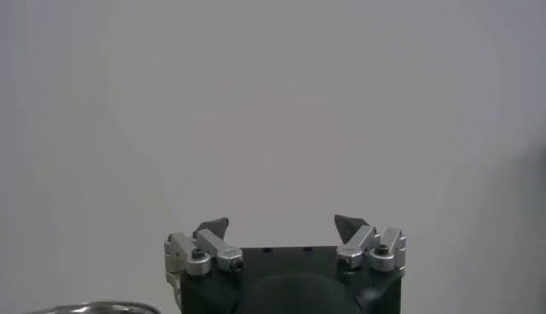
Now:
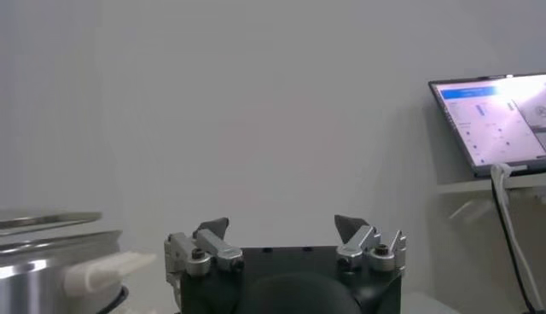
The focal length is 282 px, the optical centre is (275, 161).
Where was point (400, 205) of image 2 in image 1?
[503, 283]
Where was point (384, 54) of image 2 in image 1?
[486, 82]
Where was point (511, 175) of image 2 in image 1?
out of view
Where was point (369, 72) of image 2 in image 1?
[464, 108]
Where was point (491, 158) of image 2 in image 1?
out of view
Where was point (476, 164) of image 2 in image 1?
out of view
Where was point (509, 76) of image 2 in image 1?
out of view
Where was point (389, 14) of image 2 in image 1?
[497, 29]
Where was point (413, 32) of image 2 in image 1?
[534, 50]
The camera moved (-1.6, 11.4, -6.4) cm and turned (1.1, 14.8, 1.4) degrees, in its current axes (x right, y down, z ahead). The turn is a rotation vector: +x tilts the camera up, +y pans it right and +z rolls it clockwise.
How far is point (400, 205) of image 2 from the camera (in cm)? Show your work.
In image 1: (503, 283)
Lens distortion: small
Corrected for the turn = (503, 283) rotated by (-1.1, -14.8, -1.4) degrees = (405, 267)
Parallax in y = 267 - 205 = 62 px
Pixels from centre = 267 - 161 = 106 px
Depth = (focal length * move down - pixels from centre * move ahead) / parallax = (282 * 11.4 - 106 * (-6.4)) / 62 = (3214.8 - (-678.4)) / 62 = 3893.2 / 62 = 62.8 cm
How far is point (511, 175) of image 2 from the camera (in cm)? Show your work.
In image 1: out of view, so can't triangulate
Depth by eye ≈ 43.9 cm
